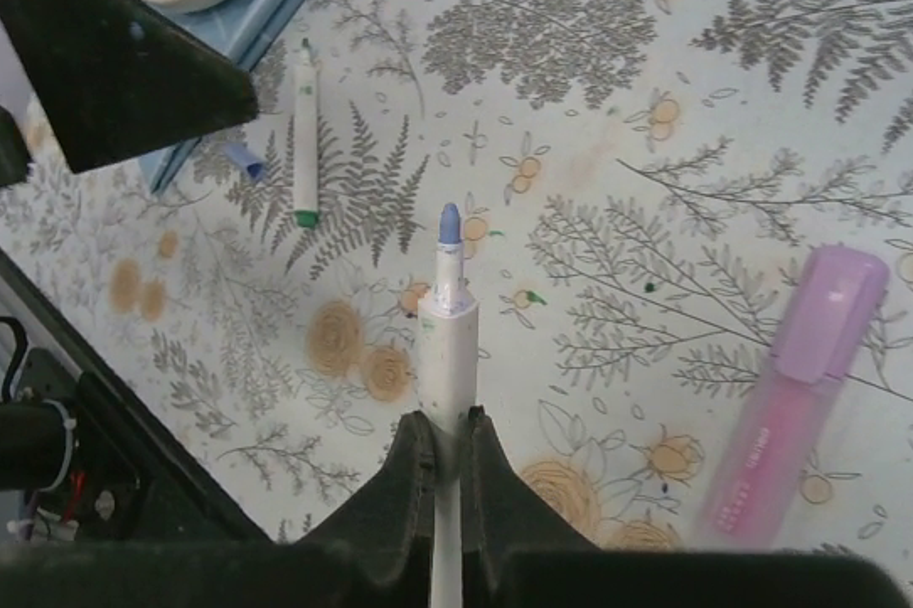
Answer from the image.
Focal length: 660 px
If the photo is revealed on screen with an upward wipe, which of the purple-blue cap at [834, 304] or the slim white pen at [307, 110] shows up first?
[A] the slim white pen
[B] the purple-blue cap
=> [B] the purple-blue cap
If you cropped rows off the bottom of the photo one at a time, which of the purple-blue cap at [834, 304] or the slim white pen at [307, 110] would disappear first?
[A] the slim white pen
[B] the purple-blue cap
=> [B] the purple-blue cap
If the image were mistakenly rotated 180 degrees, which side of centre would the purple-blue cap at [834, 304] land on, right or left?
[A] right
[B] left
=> [B] left
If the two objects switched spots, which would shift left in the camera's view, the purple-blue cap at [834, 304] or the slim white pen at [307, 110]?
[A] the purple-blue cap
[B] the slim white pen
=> [A] the purple-blue cap
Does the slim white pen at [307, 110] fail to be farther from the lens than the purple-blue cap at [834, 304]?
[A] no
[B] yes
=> [A] no
